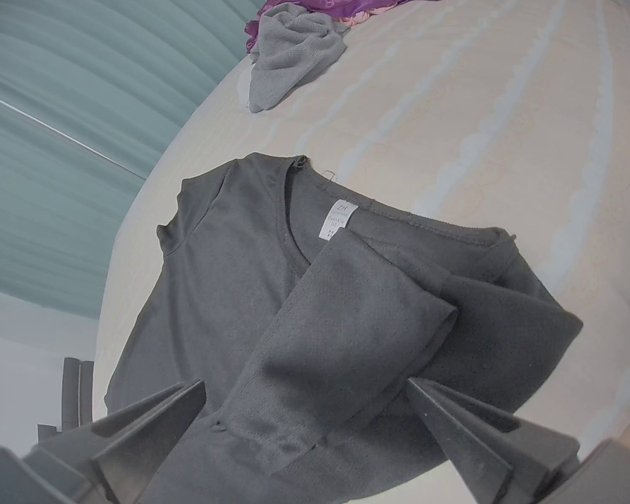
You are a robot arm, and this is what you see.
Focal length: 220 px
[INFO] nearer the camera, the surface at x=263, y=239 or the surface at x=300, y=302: The surface at x=300, y=302.
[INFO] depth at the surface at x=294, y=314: 11.5cm.
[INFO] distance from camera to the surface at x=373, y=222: 13.8cm.
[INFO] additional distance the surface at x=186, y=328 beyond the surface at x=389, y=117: 3.0cm.
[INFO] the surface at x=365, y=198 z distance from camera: 14.9cm.
